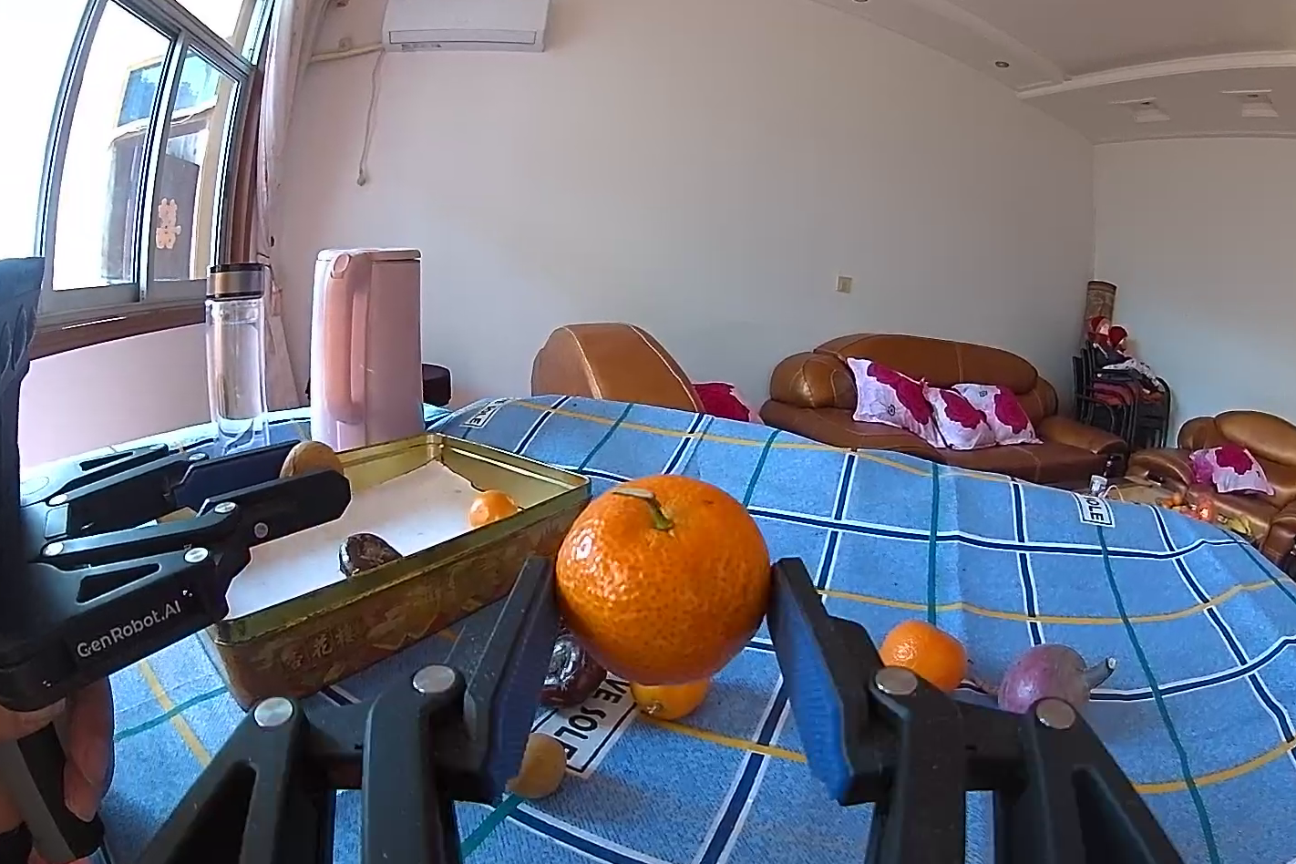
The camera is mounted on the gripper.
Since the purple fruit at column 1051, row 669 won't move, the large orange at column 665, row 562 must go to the right in the image to meet it.
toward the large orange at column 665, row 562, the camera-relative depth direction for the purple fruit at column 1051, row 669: closer
